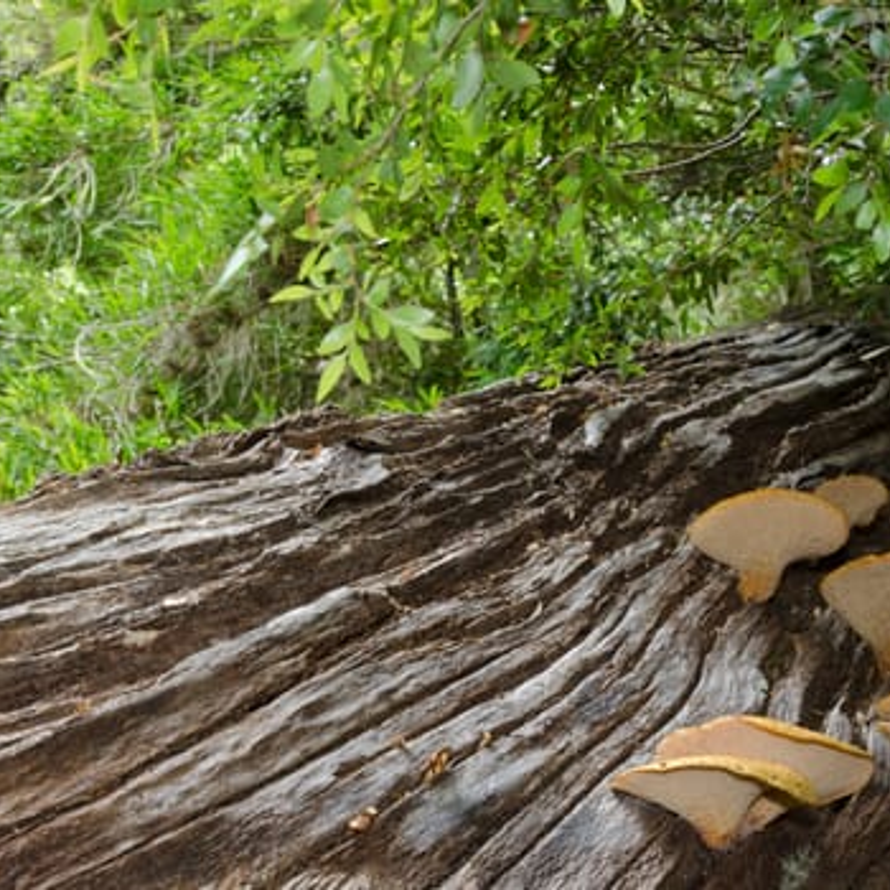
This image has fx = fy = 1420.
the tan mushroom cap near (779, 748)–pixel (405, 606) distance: 10.5 in.
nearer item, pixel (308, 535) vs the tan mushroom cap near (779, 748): The tan mushroom cap near (779, 748).
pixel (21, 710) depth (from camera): 30.9 in.
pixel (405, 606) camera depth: 37.4 in.
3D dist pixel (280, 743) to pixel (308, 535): 8.0 in.
